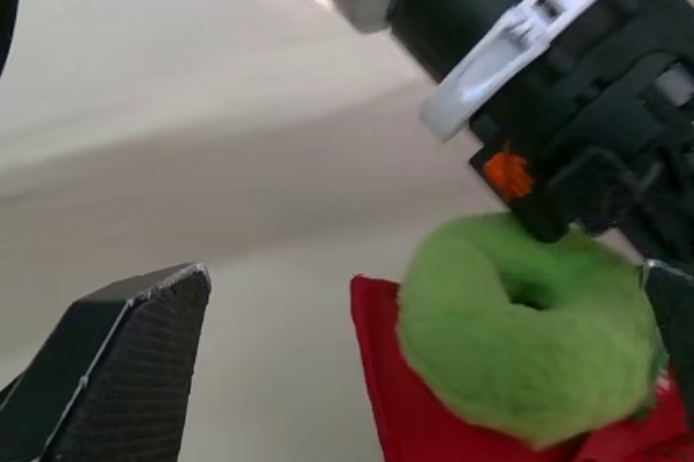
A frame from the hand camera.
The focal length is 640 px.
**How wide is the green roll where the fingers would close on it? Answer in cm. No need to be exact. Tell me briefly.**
Something like 5 centimeters.

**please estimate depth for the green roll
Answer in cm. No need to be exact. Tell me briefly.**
Approximately 12 centimeters.

